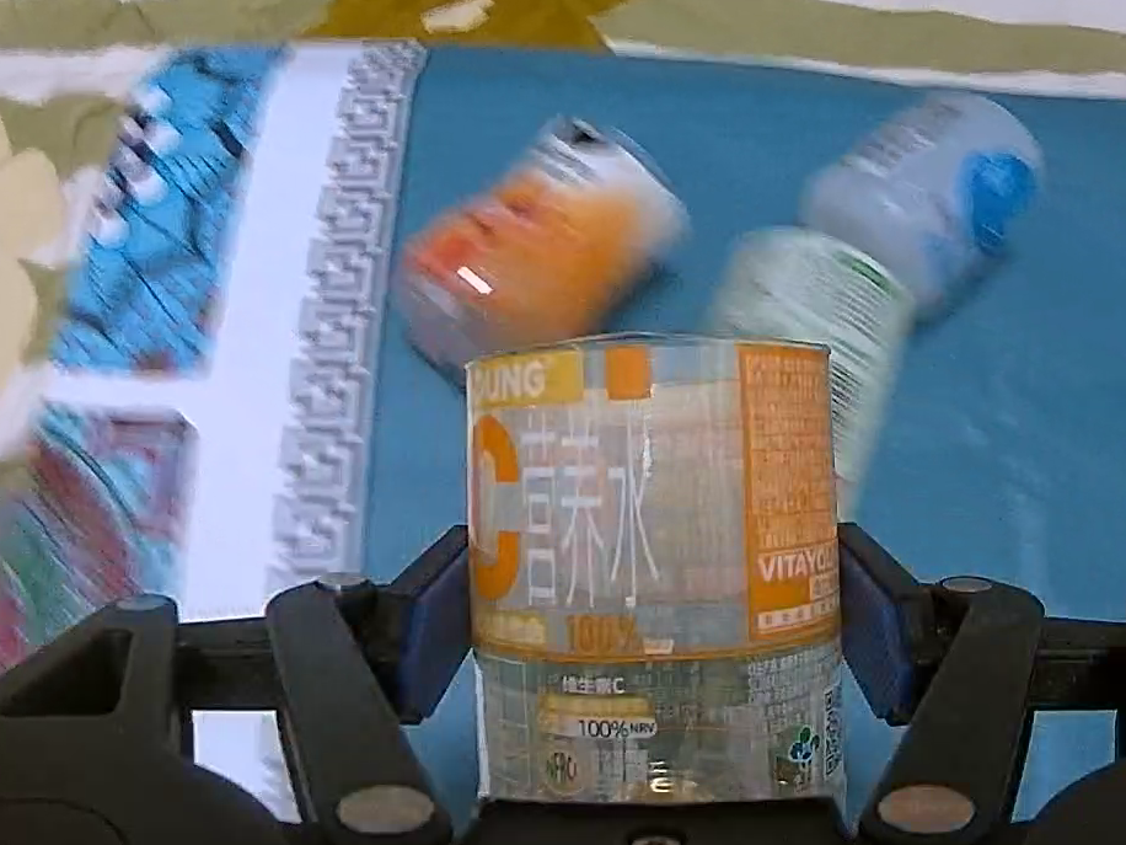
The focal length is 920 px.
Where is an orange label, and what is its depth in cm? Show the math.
Position in the image: (787, 396)
Endpoints: (781, 345), (795, 641)
Size in the image = √((795 − 781)² + (641 − 345)²) = 296 px
Real size ≈ 4.0 cm
Distance = focal length × real size / size in the image = 920 × 4.0 / 296 = 12.4 cm
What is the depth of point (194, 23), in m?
0.612
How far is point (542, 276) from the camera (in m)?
0.274
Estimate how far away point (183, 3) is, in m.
0.620
